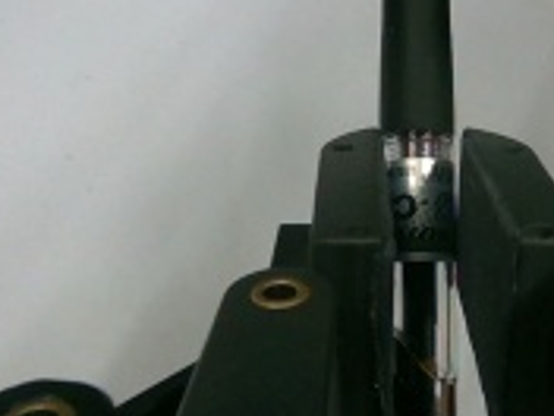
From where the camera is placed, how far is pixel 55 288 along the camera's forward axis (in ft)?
0.615

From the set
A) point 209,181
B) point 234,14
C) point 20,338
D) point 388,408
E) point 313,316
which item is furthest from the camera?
point 234,14

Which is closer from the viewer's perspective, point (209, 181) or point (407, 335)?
point (407, 335)

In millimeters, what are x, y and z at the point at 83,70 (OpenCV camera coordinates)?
(-57, -41, 218)

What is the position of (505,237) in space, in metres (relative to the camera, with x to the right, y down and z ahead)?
(0.027, 0.004, 0.079)

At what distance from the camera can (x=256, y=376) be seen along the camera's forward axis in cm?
6.3

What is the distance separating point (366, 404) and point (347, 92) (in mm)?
146

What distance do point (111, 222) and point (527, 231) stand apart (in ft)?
0.460

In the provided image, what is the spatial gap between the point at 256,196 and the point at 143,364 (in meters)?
0.055

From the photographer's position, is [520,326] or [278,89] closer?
[520,326]

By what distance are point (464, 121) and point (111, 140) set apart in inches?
4.23

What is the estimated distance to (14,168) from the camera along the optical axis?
20.3 cm

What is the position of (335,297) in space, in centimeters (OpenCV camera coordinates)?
(0.6, 1.0, 7.4)

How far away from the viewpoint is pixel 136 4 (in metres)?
0.230

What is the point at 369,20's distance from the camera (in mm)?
230

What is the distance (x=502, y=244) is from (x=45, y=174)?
15.3 cm

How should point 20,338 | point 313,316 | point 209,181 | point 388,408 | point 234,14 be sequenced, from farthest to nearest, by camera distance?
point 234,14, point 209,181, point 20,338, point 388,408, point 313,316

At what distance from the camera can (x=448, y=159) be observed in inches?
3.85

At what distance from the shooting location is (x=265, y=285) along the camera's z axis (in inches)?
3.01

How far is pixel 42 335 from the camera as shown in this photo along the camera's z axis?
18.2 cm

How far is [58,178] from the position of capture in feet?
0.662

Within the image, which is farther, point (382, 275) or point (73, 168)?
point (73, 168)
